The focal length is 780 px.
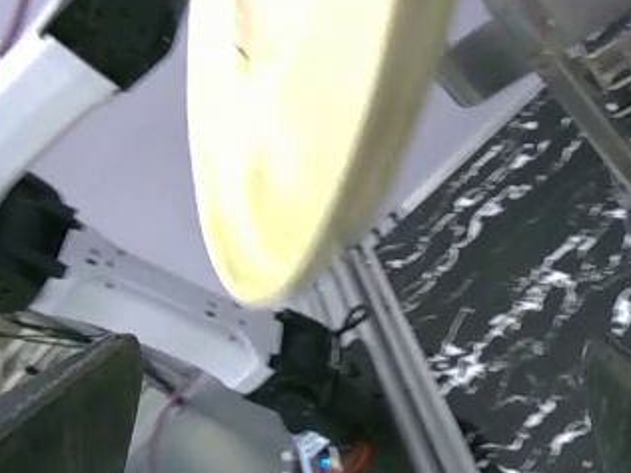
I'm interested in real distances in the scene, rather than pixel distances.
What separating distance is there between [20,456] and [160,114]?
2.647 ft

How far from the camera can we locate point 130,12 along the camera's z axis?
0.435 m

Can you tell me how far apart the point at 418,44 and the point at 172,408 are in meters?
0.980

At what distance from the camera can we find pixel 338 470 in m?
0.762

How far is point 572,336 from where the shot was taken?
0.646 metres

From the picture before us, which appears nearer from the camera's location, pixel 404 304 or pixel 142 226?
pixel 404 304

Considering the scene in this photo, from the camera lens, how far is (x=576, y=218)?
2.352 feet

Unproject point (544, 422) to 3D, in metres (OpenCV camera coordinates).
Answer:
(0.185, 0.150, 0.618)

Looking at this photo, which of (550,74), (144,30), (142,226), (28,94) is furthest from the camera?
(142,226)

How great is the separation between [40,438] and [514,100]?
0.844m

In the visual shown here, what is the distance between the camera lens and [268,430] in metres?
0.876

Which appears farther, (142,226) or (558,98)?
(142,226)

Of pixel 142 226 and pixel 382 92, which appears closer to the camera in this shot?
pixel 382 92

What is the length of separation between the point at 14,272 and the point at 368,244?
1.537 ft

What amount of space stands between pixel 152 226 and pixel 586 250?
20.32 inches

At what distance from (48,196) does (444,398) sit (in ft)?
1.253

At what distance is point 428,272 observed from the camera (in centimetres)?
83.0

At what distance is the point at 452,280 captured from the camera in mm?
795

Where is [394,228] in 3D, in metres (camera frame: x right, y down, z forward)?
(0.094, -0.009, 0.920)

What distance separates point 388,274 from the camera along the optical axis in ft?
2.884

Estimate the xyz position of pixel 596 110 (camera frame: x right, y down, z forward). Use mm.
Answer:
(105, -47, 286)

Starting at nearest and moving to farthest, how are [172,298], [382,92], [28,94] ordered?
[382,92] → [28,94] → [172,298]

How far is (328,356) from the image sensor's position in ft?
2.329
